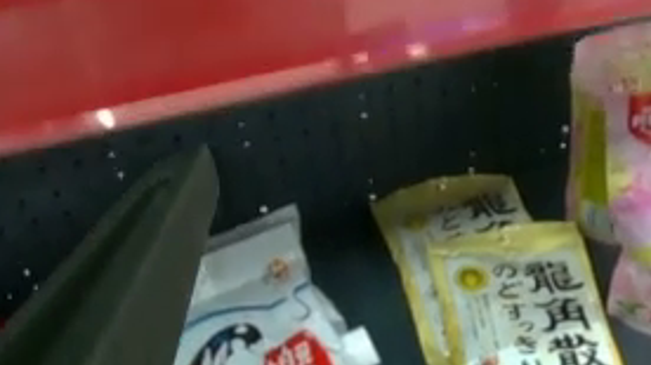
Comparing the point at column 298, row 3 with the yellow bag near column 520, row 337, the nearer to the camera is the point at column 298, row 3.
In terms of distance to the camera, between the point at column 595, row 293 and the point at column 364, row 161 the larger belongs to the point at column 364, row 161.
A straight line from the point at column 303, row 121 to the yellow bag near column 520, row 337 would be 24.6 cm long.
As the crow flies, the point at column 364, row 161 to the point at column 595, row 293 is 22.9 cm.
